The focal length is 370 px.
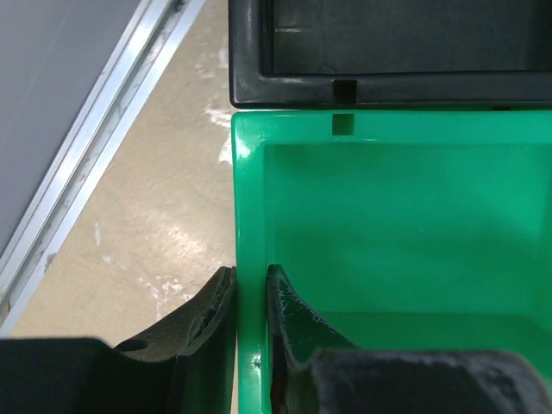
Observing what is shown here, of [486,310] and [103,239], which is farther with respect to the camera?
[103,239]

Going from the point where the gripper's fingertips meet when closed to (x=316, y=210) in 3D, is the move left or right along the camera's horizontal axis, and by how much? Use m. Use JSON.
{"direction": "right", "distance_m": 0.030}

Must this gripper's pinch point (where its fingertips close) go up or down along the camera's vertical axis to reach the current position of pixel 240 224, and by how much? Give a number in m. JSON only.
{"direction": "up", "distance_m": 0.020}

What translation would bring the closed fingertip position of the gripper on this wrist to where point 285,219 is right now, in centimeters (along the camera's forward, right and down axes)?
(4.5, 1.4, -2.0)

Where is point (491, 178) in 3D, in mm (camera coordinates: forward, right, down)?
(183, 106, -14)

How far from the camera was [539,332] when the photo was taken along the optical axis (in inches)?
7.36

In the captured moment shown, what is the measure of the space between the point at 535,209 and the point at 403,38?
0.351 feet

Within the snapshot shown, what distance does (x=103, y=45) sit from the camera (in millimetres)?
215

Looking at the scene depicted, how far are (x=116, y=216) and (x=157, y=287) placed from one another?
0.050 metres

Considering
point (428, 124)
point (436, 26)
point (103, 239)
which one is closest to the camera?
point (428, 124)

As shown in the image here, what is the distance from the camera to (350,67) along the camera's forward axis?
17.7cm

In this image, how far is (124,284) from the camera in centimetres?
23.3

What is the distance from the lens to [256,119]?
0.380 feet

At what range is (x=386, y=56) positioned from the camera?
17.6 cm

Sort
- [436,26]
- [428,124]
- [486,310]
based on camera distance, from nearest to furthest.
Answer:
[428,124] → [436,26] → [486,310]

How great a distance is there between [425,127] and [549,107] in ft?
0.130

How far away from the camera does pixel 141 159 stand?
21.3 centimetres

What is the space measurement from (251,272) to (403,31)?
133mm

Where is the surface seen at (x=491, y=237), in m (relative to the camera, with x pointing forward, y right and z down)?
(0.189, 0.110, 0.016)

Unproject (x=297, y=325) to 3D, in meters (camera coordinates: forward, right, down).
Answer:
(0.085, 0.005, 0.027)

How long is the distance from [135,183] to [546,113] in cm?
19.5

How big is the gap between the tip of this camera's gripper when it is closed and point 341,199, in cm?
6.7

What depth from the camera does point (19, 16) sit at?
0.545ft

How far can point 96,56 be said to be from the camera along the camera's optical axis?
0.710 feet

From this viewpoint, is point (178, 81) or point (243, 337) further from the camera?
point (178, 81)

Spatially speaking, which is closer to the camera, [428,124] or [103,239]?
[428,124]

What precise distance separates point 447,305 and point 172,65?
196 mm
